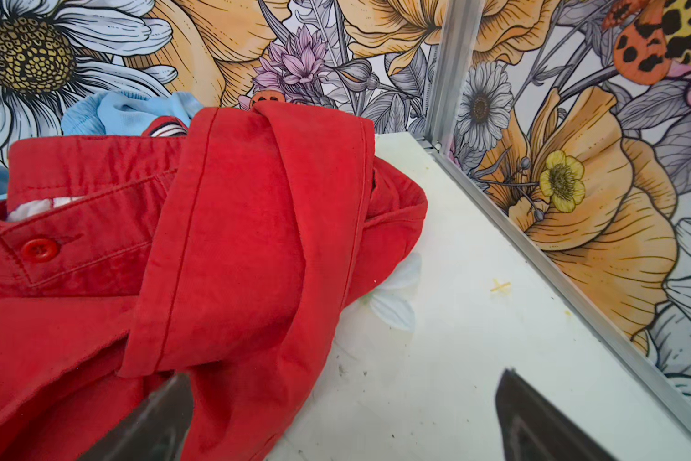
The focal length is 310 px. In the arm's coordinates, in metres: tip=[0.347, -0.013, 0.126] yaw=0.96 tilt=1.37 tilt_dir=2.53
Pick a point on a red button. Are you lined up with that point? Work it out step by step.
Red button: pixel (40, 250)
Spot straight below the gripper: below the picture
Offset right in the picture ≈ -0.178 m
Offset up in the picture ≈ 0.089 m
Picture right, in the arm's axes = (cos(yaw), sin(yaw)) = (cos(0.96), sin(0.96)) = (0.574, 0.819)
Picture up, in the arm's axes = (-sin(yaw), cos(yaw)) = (-0.819, 0.574)
Move = offset right × picture right + offset up × picture up = -0.178 × (0.574, 0.819) + 0.089 × (-0.819, 0.574) = (-0.175, -0.095) m
Goal = tip + move = (0.347, -0.013) + (-0.175, -0.095) = (0.172, -0.108) m
Length of the move = √((-0.175)² + (-0.095)²) = 0.199 m
Lined up (within 0.02 m)? 0.199 ≥ 0.02, so no
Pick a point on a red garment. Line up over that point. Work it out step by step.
Red garment: pixel (234, 229)
Spot straight below the gripper: below the picture
Offset right in the picture ≈ -0.063 m
Offset up in the picture ≈ 0.096 m
Picture right, in the arm's axes = (cos(yaw), sin(yaw)) = (cos(0.96), sin(0.96)) = (0.574, 0.819)
Picture up, in the arm's axes = (-sin(yaw), cos(yaw)) = (-0.819, 0.574)
Move = offset right × picture right + offset up × picture up = -0.063 × (0.574, 0.819) + 0.096 × (-0.819, 0.574) = (-0.115, 0.004) m
Goal = tip + move = (0.347, -0.013) + (-0.115, 0.004) = (0.232, -0.009) m
Length of the move = √((-0.115)² + 0.004²) = 0.115 m
Lined up to begin with (within 0.02 m)? 0.115 ≥ 0.02, so no
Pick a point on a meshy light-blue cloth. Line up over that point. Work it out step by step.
Meshy light-blue cloth: pixel (110, 113)
Spot straight below the gripper: below the picture
Offset right in the picture ≈ -0.238 m
Offset up in the picture ≈ 0.268 m
Picture right, in the arm's axes = (cos(yaw), sin(yaw)) = (cos(0.96), sin(0.96)) = (0.574, 0.819)
Picture up, in the arm's axes = (-sin(yaw), cos(yaw)) = (-0.819, 0.574)
Move = offset right × picture right + offset up × picture up = -0.238 × (0.574, 0.819) + 0.268 × (-0.819, 0.574) = (-0.356, -0.041) m
Goal = tip + move = (0.347, -0.013) + (-0.356, -0.041) = (-0.009, -0.054) m
Length of the move = √((-0.356)² + (-0.041)²) = 0.358 m
Lined up to begin with (within 0.02 m)? 0.358 ≥ 0.02, so no
